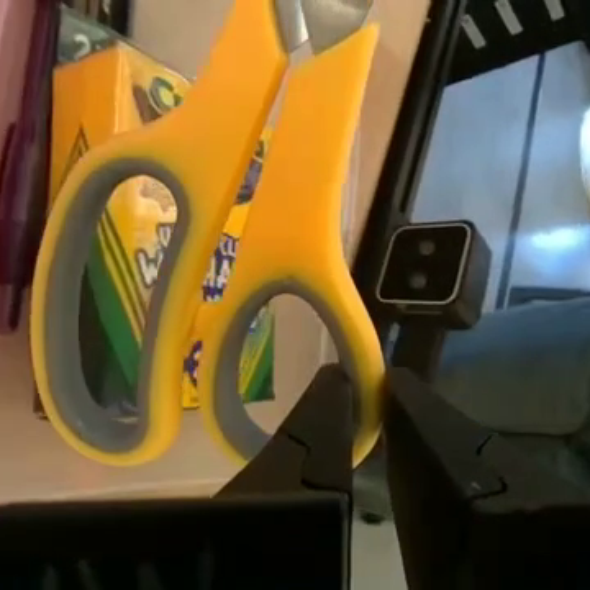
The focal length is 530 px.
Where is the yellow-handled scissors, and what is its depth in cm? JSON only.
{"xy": [200, 246], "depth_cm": 9.9}
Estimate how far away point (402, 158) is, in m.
0.299
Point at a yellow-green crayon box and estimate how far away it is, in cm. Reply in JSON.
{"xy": [145, 213], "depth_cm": 14.0}
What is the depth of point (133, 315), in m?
0.139
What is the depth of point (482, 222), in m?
2.113
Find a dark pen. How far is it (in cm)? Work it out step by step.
Position in the image: (20, 181)
Edges: (2, 162), (47, 167)
Span in the image = √((47 − 2)² + (167 − 162)²) = 45 px
True span ≈ 1.3 cm
Depth = focal length × true span ÷ span in the image = 530 × 1.3 ÷ 45 = 15.3 cm
